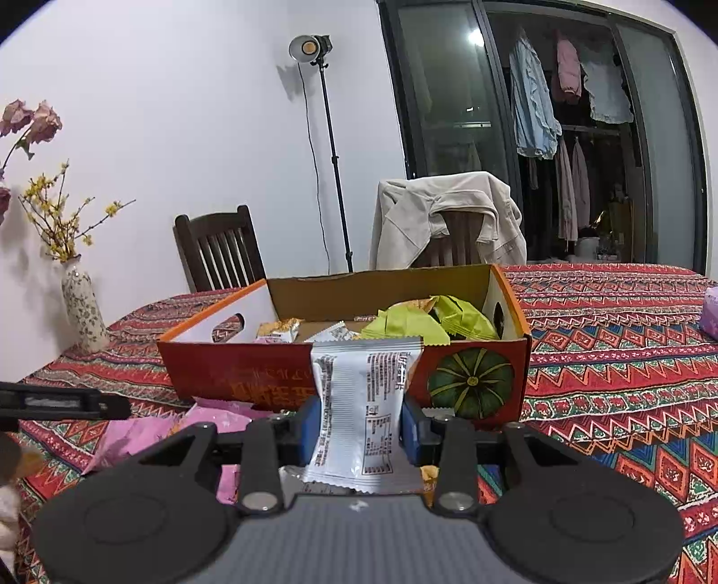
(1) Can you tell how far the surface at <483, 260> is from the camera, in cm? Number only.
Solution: 111.9
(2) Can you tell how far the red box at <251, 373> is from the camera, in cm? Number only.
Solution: 25.6
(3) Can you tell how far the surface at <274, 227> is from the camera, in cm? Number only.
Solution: 143.3
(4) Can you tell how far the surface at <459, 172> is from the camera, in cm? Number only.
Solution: 184.7
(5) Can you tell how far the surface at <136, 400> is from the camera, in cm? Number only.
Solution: 31.6
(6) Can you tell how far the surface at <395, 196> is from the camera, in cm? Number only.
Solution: 114.1
